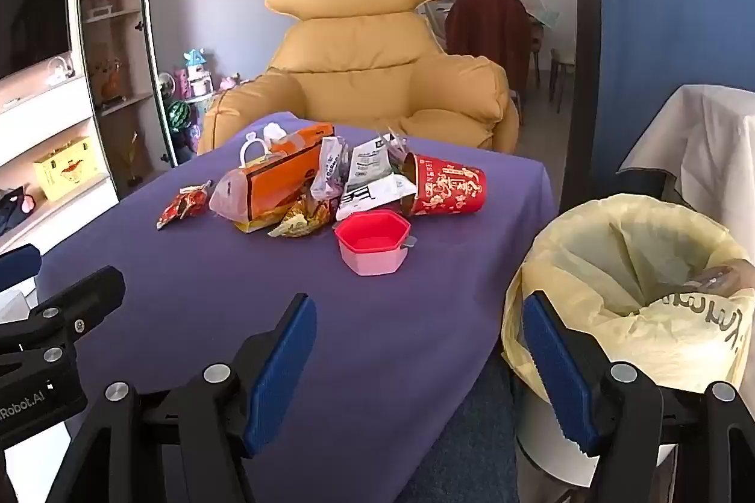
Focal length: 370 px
I'm curious how wide the red paper cup is. I need it in millimetres. Leave out the unit. Answer: 56
Guess how far the red paper cup is from the lens. I need it in millimetres. Leave out the unit. Answer: 392
Give the depth of the bag near (614, 263) relative to the camera. I need it in millimetres. Leave out the unit. Answer: 364
